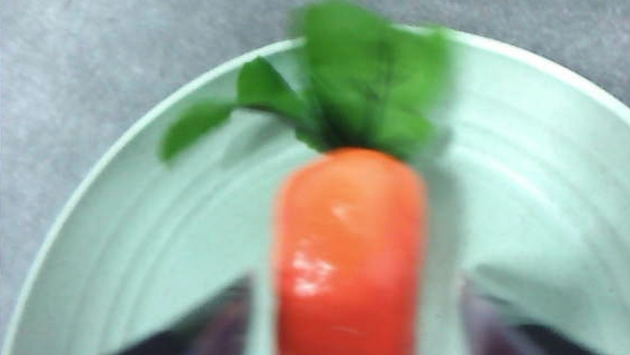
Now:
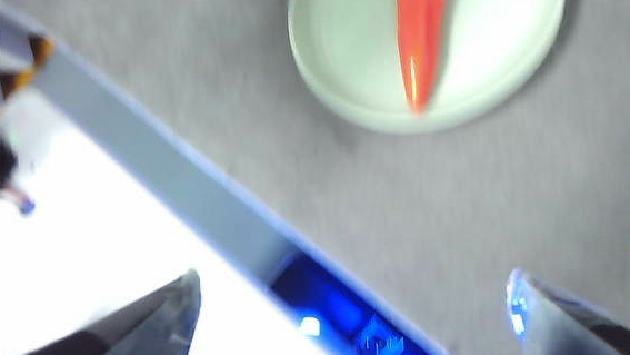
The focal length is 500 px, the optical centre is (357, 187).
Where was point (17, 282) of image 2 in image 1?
out of view
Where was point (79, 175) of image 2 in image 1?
out of view
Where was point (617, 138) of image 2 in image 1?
out of view
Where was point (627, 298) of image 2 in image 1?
out of view
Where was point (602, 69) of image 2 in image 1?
out of view
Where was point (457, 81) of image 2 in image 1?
out of view
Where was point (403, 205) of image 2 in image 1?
out of view
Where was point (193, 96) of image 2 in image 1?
out of view
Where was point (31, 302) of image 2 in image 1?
out of view
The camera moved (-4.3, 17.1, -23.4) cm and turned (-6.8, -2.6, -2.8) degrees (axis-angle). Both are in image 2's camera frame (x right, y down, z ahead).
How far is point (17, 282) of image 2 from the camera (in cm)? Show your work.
In image 1: out of view, so can't triangulate
Estimated depth ≈ 44.5 cm
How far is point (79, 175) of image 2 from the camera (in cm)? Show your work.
In image 1: out of view, so can't triangulate
Estimated depth ≈ 45.5 cm
